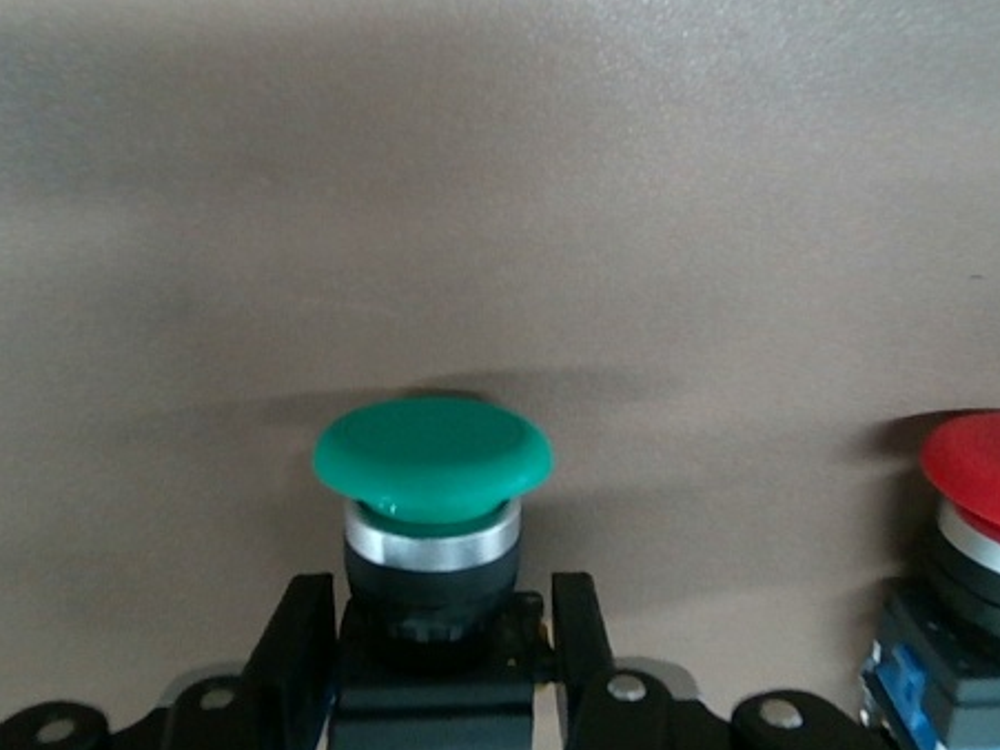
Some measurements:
Question: What is the real-world size of the green-capped button at its longest (inches)? Leave out the unit.
Answer: 1.5

Question: What's the distance from my viewpoint to the green-capped button (inches)? Leave out the unit.
Answer: 5.2

